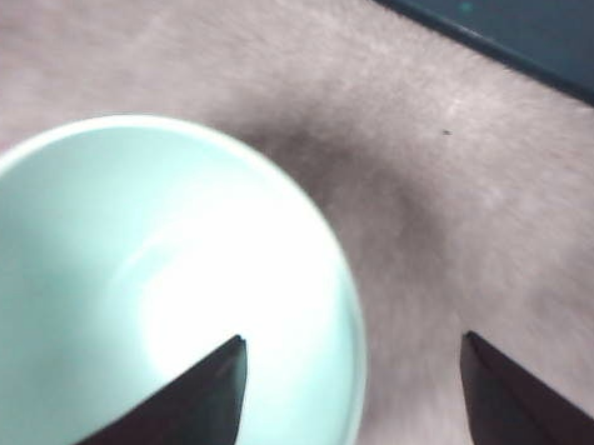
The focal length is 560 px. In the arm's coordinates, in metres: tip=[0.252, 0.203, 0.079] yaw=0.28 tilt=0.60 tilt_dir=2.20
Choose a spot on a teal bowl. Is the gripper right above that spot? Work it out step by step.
Teal bowl: pixel (119, 244)
Where the gripper would land: (362, 351)
Gap right in the picture ≈ -0.082 m
Gap up in the picture ≈ 0.030 m
Picture right, in the arm's axes = (cos(yaw), sin(yaw)) = (cos(0.28), sin(0.28)) = (0.961, 0.276)
Picture up, in the arm's axes = (-sin(yaw), cos(yaw)) = (-0.276, 0.961)
Move = gap right * picture right + gap up * picture up = -0.082 * (0.961, 0.276) + 0.030 * (-0.276, 0.961) = (-0.087, 0.006) m
Goal = tip + move = (0.252, 0.203) + (-0.087, 0.006) = (0.165, 0.209) m
Distance to move = sqrt((-0.087)^2 + 0.006^2) = 0.087 m
Lined up (within 0.02 m)? 0.087 >= 0.02, so no
